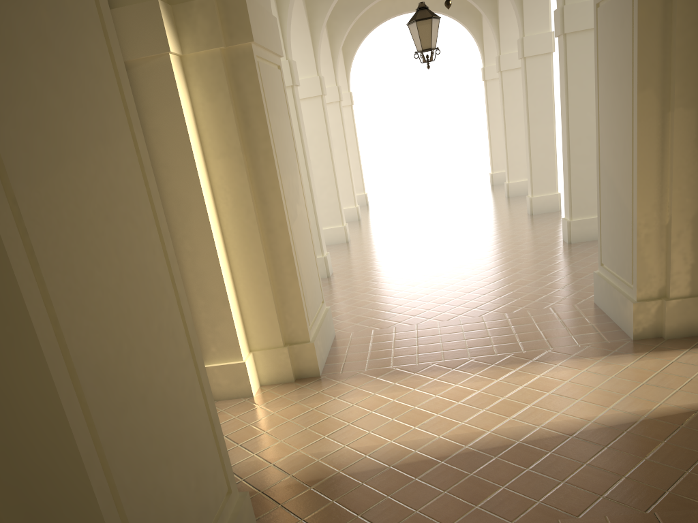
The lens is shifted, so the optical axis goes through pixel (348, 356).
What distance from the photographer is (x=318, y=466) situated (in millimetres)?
5099

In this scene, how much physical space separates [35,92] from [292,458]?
3601mm

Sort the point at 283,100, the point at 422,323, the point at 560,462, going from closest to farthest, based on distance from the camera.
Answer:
1. the point at 560,462
2. the point at 283,100
3. the point at 422,323

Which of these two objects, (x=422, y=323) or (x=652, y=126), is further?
(x=422, y=323)

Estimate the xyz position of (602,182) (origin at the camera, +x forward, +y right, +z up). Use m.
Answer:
(7.08, 3.01, 2.06)

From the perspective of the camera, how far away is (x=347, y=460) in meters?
5.11

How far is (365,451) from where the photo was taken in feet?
17.0

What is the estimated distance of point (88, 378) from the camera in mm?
2490

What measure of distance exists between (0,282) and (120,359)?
0.71m

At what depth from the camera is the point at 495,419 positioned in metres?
5.35

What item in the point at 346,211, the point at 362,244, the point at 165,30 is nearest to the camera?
the point at 165,30

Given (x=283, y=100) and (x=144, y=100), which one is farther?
(x=283, y=100)

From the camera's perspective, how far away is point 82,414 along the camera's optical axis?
7.93 ft

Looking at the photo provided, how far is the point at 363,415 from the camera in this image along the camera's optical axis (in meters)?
5.88

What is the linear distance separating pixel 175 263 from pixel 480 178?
77.6 ft

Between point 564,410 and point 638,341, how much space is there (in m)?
1.79

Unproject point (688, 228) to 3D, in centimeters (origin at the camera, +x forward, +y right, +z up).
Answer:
(600, 341, 129)

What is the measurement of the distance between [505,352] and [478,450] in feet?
7.11

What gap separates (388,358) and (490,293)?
270cm

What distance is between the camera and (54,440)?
236 cm

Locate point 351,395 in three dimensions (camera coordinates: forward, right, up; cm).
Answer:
(635, 3, -42)

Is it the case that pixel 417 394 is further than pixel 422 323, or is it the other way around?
pixel 422 323

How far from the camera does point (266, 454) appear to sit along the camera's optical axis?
545 cm
